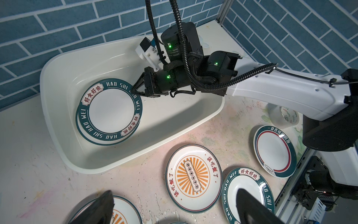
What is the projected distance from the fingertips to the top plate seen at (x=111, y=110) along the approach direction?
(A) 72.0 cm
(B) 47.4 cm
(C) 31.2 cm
(C) 31.2 cm

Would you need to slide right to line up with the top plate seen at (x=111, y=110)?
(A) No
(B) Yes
(A) No

